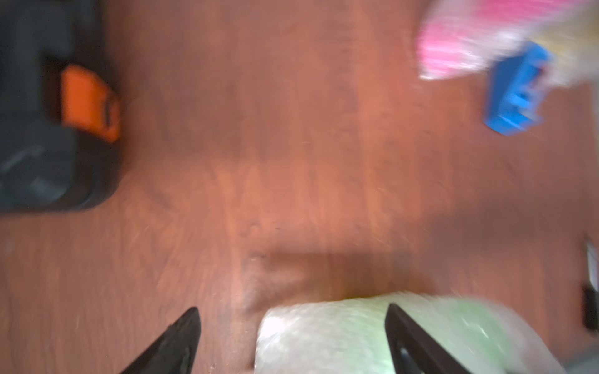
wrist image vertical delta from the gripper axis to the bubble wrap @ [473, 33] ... 137 millimeters up.
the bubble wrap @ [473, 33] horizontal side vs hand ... Right.
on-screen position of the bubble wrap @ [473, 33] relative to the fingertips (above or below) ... Above.
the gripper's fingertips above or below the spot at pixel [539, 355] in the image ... Above.
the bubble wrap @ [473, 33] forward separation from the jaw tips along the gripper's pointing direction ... 264 millimeters.
